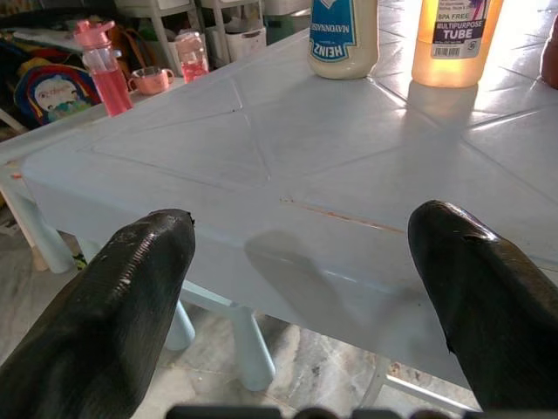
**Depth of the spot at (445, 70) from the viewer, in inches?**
The depth is 10.6 in.

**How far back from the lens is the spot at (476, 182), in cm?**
Its depth is about 17.2 cm.

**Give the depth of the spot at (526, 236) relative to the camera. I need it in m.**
Around 0.140 m.

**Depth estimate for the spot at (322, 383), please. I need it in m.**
Roughly 0.859 m.

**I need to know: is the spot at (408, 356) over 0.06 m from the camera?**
Yes

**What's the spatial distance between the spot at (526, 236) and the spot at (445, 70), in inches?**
It comes to 6.9 in.

